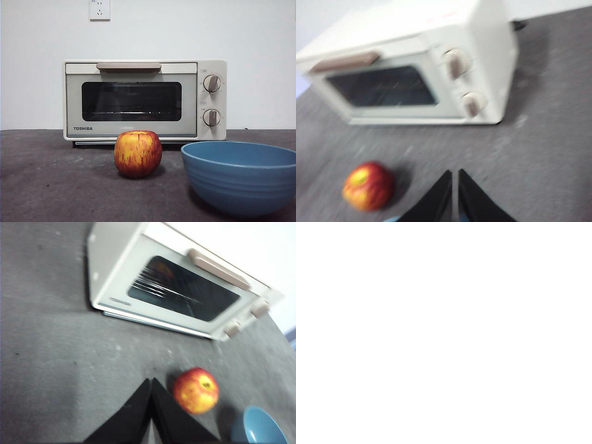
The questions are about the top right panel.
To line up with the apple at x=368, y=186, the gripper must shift left.
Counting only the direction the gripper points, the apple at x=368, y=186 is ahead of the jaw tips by 17.7 centimetres.
